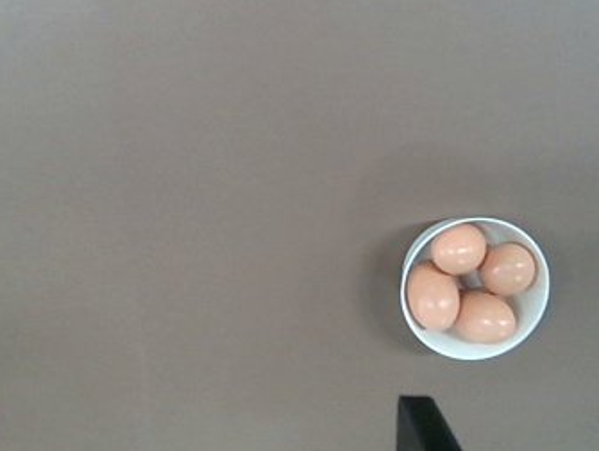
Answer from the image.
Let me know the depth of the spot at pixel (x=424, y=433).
13.4 centimeters or so.

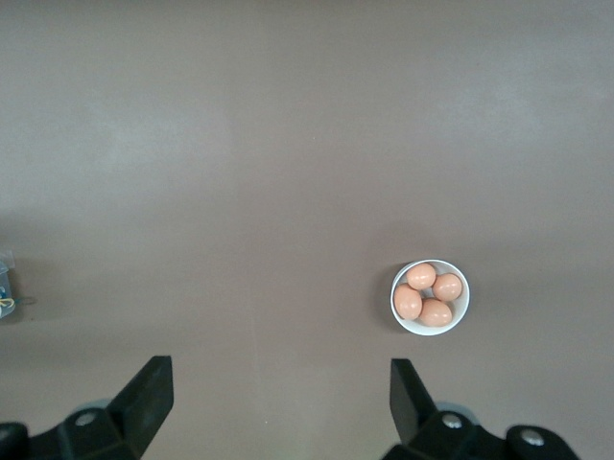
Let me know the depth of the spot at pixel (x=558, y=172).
56.7 centimeters or so.

